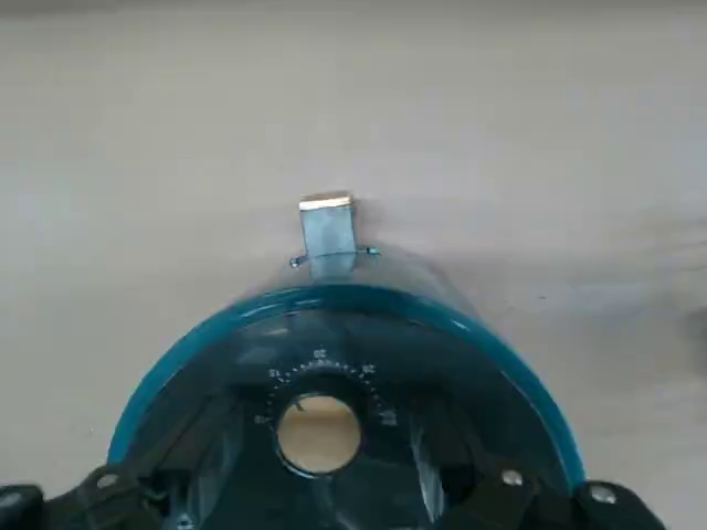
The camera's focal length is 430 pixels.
In reality, the round tan knob is 3 cm wide.
The camera sees the round tan knob at a depth of 15 cm.
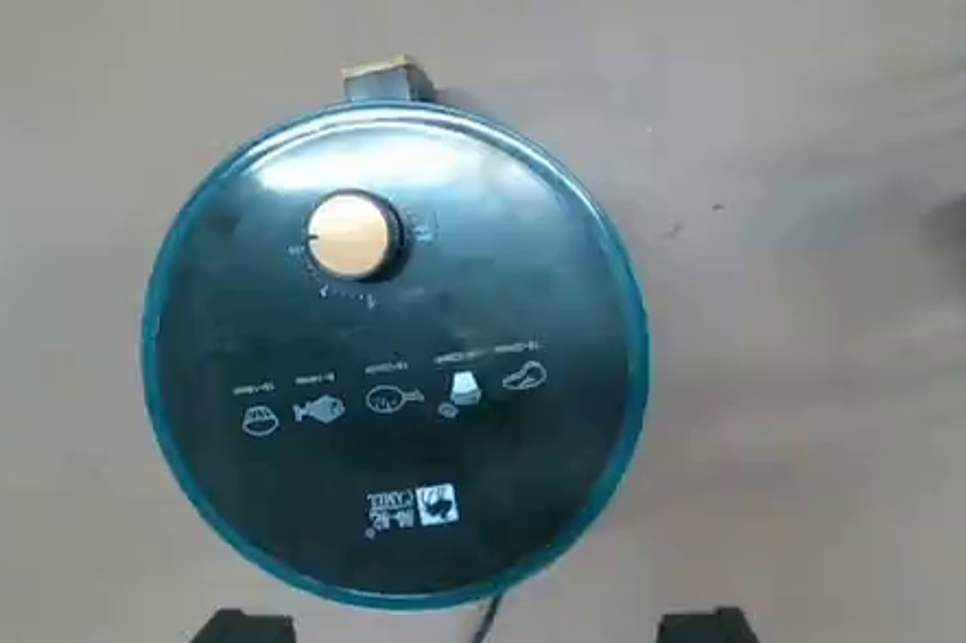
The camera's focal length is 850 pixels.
In reality, the black top panel is 21 cm wide.
The camera sees the black top panel at a depth of 35 cm.
